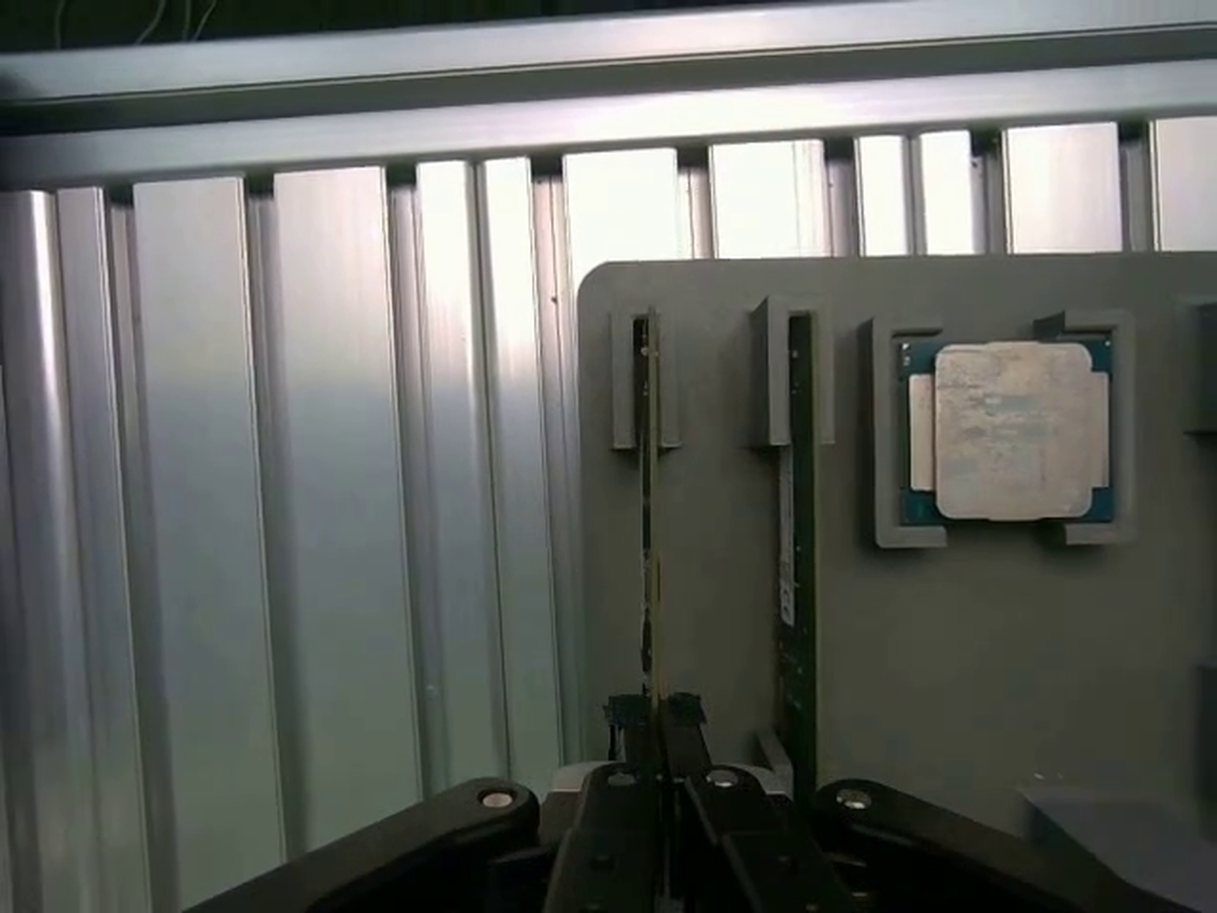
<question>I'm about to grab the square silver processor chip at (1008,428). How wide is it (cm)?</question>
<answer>That'd be about 4.1 cm.</answer>
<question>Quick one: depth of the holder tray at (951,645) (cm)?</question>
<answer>It's roughly 19.5 cm from the lens.</answer>
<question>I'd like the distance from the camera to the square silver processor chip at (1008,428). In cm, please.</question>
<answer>Roughly 18.0 cm.</answer>
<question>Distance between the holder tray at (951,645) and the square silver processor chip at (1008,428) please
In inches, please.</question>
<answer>Around 2.3 in, point to point.</answer>
